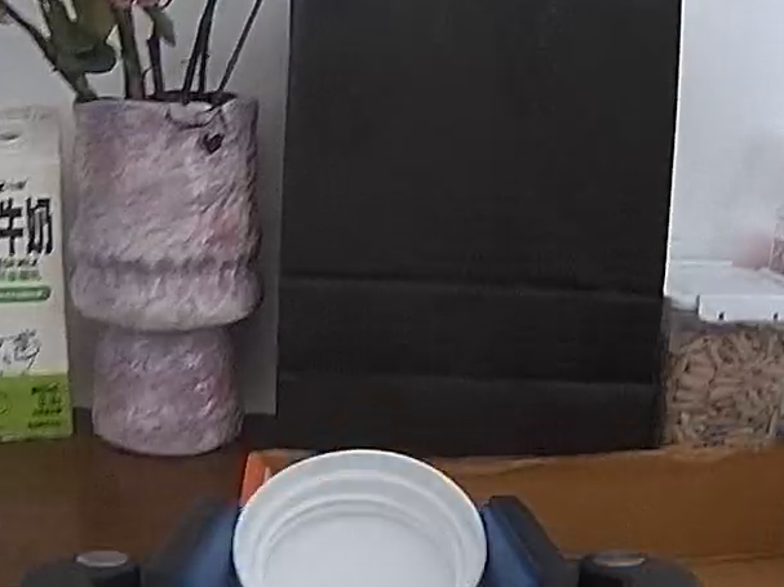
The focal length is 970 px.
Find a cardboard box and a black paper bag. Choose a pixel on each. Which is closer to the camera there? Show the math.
Cardboard box: pixel (747, 519), depth ≈ 51.4 cm
Black paper bag: pixel (474, 134), depth ≈ 61.2 cm
Compare the depths: 51.4 < 61.2
Answer: cardboard box
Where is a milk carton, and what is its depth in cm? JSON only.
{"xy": [8, 146], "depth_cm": 62.6}
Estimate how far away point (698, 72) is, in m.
0.71
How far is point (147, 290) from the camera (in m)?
0.61
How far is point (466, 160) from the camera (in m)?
0.61
